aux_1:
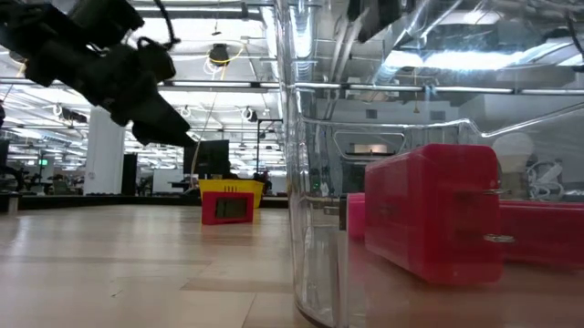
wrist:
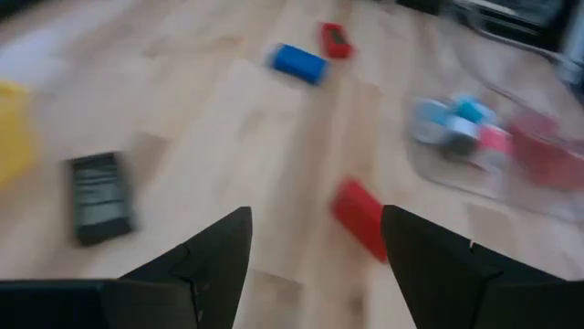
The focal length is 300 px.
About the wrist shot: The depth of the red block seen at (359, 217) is 0.22m.
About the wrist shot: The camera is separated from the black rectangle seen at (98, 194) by 0.20m.
